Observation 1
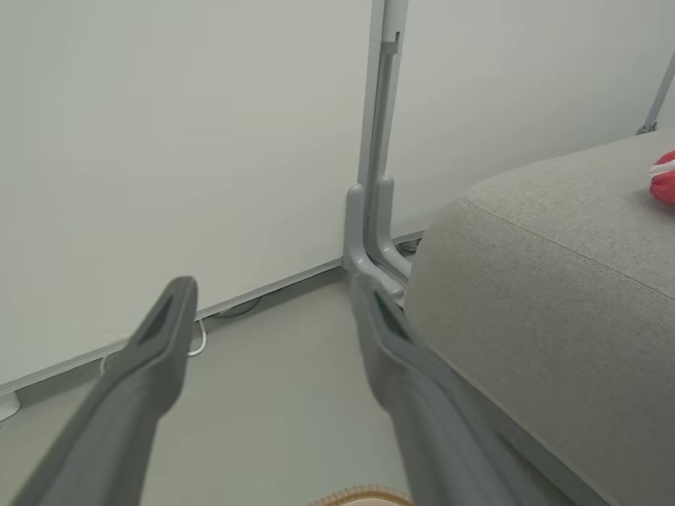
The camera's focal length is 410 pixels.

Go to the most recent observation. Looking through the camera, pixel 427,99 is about 815 mm away.
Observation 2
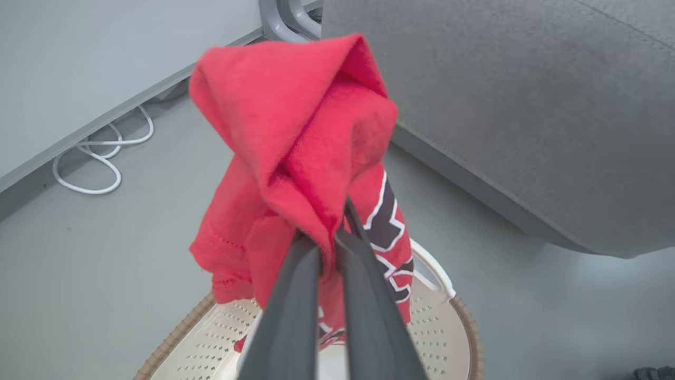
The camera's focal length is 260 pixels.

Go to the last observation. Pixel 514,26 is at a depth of 243 mm.
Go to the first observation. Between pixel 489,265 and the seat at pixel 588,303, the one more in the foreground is the seat at pixel 588,303.
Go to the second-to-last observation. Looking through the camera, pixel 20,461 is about 528 mm away.
